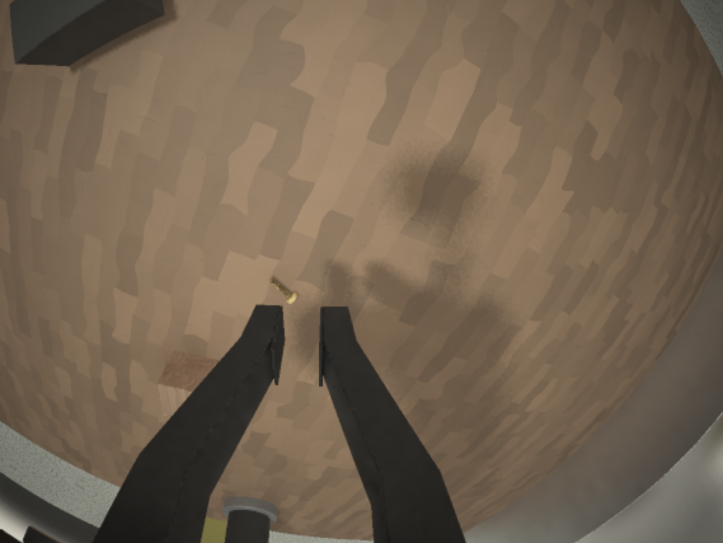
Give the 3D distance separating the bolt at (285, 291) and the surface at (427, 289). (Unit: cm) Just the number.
11.4
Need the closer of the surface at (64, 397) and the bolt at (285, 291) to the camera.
bolt at (285, 291)
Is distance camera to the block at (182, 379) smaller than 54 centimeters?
Yes
